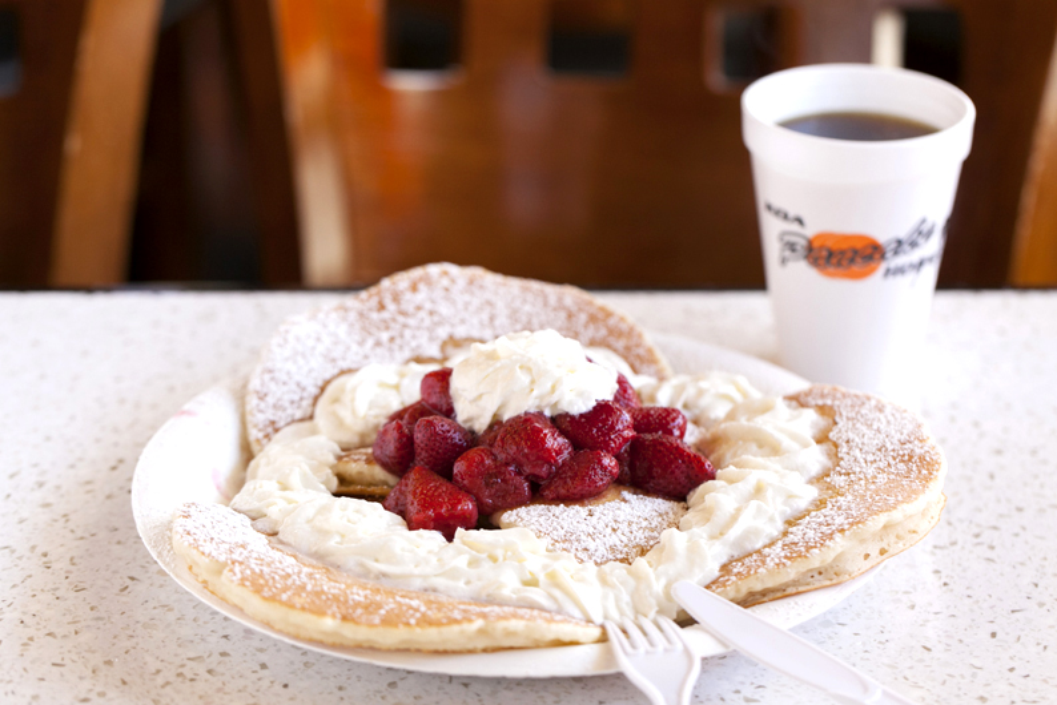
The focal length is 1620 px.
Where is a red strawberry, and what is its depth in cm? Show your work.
Position in the image: (431, 503)
Endpoints: (393, 488), (475, 519)
Size in pixels = √((475 − 393)² + (519 − 488)²) = 88 px
Real size ≈ 2.7 cm
Depth = focal length × real size / size in pixels = 1620 × 2.7 / 88 = 49.7 cm
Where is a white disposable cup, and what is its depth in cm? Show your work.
Position in the image: (859, 200)
Endpoints: (853, 64), (859, 389)
Size in pixels = √((859 − 853)² + (389 − 64)²) = 325 px
Real size ≈ 12.4 cm
Depth = focal length × real size / size in pixels = 1620 × 12.4 / 325 = 61.8 cm
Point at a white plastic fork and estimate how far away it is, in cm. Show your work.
Position in the image: (655, 659)
Endpoints: (610, 620), (688, 701)
Size in pixels = √((688 − 610)² + (701 − 620)²) = 112 px
Real size ≈ 3.1 cm
Depth = focal length × real size / size in pixels = 1620 × 3.1 / 112 = 44.8 cm
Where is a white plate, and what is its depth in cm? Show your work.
Position in the image: (222, 463)
Endpoints: (132, 500), (867, 575)
Size in pixels = √((867 − 132)² + (575 − 500)²) = 739 px
Real size ≈ 24.1 cm
Depth = focal length × real size / size in pixels = 1620 × 24.1 / 739 = 52.8 cm
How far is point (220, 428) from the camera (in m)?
0.56
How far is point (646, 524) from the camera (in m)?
0.50
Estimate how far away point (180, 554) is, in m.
0.48
